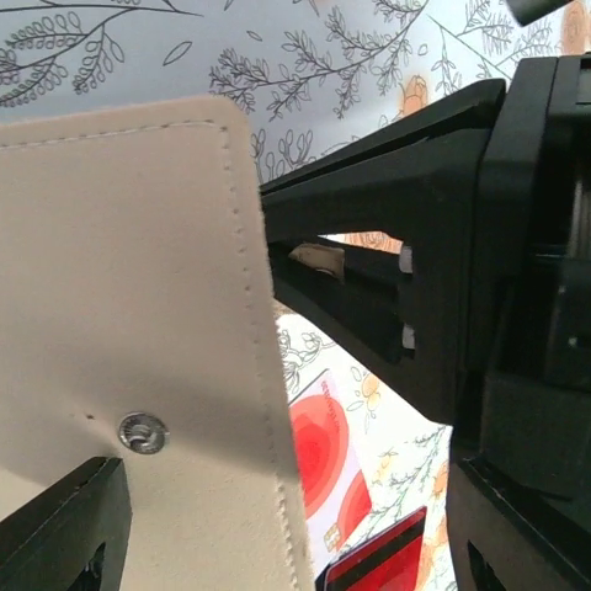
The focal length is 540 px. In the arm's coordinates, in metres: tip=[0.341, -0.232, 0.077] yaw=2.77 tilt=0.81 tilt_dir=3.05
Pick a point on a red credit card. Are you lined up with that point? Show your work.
Red credit card: at (377, 566)
Going straight down, the gripper lands at: (109, 383)
Offset right in the picture ≈ 0.129 m
Offset up in the picture ≈ -0.139 m
Picture right, in the arm's axes = (cos(yaw), sin(yaw)) = (cos(2.77), sin(2.77)) = (-0.932, 0.363)
Picture up, in the arm's axes = (-sin(yaw), cos(yaw)) = (-0.363, -0.932)
Move = offset right * picture right + offset up * picture up = 0.129 * (-0.932, 0.363) + (-0.139) * (-0.363, -0.932) = (-0.070, 0.176) m
Target = tip + move = (0.341, -0.232) + (-0.070, 0.176) = (0.271, -0.056) m
Distance to move = sqrt((-0.070)^2 + 0.176^2) = 0.189 m
Lined up (within 0.02 m)? 0.189 >= 0.02, so no
